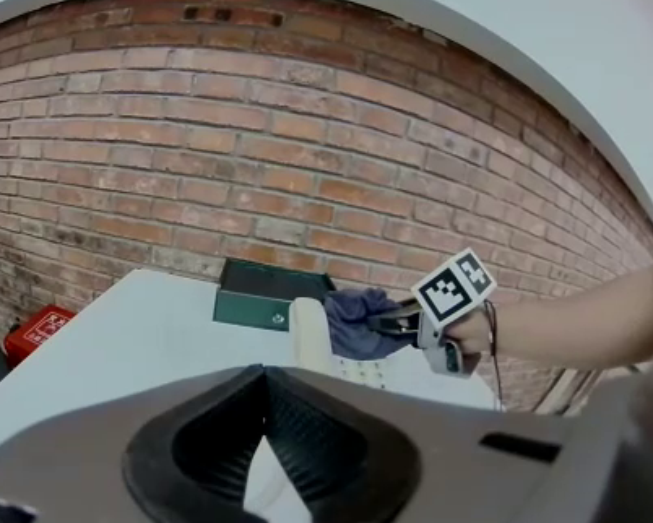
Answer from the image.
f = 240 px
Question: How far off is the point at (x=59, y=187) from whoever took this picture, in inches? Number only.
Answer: 15.0

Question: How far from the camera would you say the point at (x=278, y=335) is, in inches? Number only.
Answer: 18.1

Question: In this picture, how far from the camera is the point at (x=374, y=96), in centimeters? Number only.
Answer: 48.7

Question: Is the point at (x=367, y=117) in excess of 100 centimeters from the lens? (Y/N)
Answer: N.

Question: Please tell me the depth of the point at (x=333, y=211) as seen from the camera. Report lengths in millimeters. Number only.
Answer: 560

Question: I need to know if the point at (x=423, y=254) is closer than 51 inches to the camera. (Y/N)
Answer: Y.

